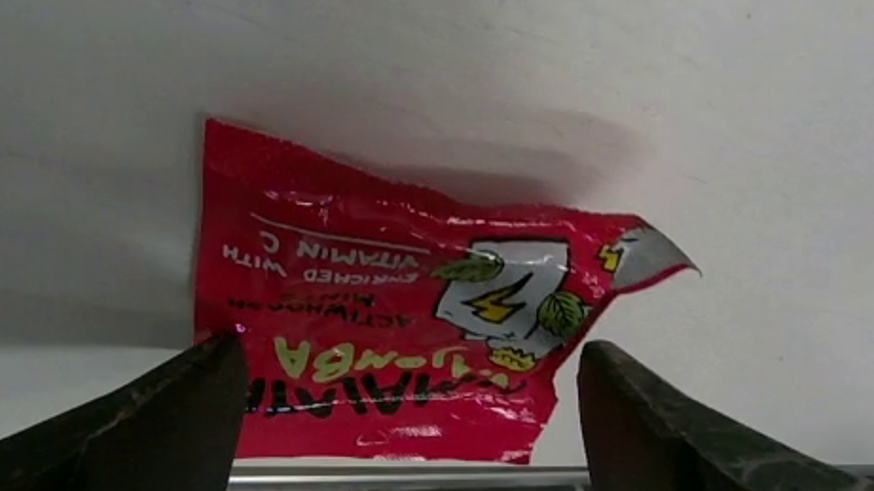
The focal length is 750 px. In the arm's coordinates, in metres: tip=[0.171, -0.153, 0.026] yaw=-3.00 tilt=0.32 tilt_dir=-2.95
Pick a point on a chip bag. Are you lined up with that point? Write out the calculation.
Chip bag: at (408, 319)
Spot straight below the gripper: (401, 336)
Gap right in the image ≈ 0.001 m
Gap up in the image ≈ 0.007 m
Image right, in the arm's axes = (cos(yaw), sin(yaw)) = (cos(-3.00), sin(-3.00)) = (-0.990, -0.141)
Image up, in the arm's axes = (-sin(yaw), cos(yaw)) = (0.141, -0.990)
Move = gap right × image right + gap up × image up = 0.001 × (-0.990, -0.141) + 0.007 × (0.141, -0.990) = (0.000, -0.007) m
Target = tip + move = (0.171, -0.153) + (0.000, -0.007) = (0.171, -0.160) m
Length of the move = √(0.000² + (-0.007)²) = 0.007 m
Lined up (within 0.02 m)? 0.007 < 0.02, so yes
